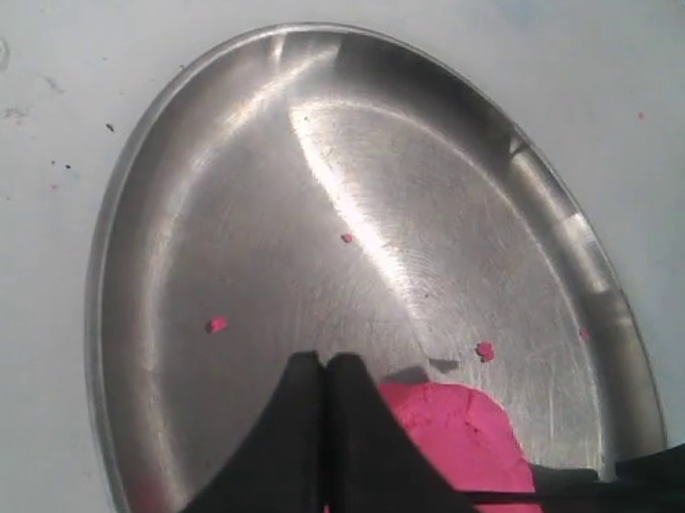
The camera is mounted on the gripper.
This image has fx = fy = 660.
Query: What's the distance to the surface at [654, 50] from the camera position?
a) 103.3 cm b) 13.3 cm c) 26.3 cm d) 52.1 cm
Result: d)
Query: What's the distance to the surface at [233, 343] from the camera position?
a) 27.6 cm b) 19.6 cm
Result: b)
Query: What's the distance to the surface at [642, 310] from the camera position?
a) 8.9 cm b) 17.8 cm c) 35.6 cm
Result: c)
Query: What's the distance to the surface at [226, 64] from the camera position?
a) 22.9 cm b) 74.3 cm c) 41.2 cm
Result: a)
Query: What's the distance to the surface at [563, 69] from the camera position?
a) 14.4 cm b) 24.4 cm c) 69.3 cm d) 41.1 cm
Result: d)
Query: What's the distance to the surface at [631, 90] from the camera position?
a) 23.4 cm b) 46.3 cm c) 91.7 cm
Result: b)
